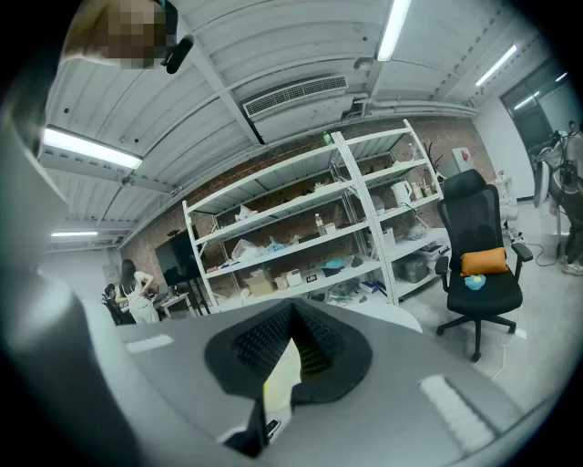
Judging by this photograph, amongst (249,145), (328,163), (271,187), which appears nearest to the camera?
(328,163)

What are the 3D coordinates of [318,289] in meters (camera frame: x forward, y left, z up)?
(1.793, -0.345, -0.807)

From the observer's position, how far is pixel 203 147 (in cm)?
172.9

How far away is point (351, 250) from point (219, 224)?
203.3cm

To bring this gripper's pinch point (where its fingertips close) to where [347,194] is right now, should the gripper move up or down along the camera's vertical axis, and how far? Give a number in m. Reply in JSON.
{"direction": "up", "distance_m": 0.536}

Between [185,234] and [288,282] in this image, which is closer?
[288,282]

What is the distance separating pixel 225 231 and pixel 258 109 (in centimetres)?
140.2

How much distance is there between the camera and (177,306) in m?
2.13

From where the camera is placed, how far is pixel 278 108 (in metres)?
1.30

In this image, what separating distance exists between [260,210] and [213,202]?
66.7 centimetres

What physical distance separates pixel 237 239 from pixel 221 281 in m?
0.82

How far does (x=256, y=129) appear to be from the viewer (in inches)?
57.59

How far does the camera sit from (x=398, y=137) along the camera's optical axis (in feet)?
4.12

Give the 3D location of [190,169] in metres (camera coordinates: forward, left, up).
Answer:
(2.064, 1.881, 1.134)

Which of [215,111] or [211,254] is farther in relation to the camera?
[211,254]

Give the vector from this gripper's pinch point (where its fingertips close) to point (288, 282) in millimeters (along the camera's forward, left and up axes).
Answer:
(1280, 45, -483)

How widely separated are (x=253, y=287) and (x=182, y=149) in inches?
87.27

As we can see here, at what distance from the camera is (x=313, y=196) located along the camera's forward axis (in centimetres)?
125.1

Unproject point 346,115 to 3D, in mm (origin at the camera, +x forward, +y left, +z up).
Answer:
(1667, -817, 1771)

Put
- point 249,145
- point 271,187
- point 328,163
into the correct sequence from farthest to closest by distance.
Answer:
1. point 249,145
2. point 271,187
3. point 328,163

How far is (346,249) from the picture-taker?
183.1 centimetres

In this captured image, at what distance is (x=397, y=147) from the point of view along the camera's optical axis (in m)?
1.67

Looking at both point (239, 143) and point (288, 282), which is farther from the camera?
point (239, 143)

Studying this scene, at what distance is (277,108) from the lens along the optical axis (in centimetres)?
129.3

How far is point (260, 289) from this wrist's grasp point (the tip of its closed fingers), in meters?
1.45

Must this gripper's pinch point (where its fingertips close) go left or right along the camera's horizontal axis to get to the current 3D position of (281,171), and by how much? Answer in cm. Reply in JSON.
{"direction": "left", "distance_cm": 12.0}

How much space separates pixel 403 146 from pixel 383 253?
6.152ft
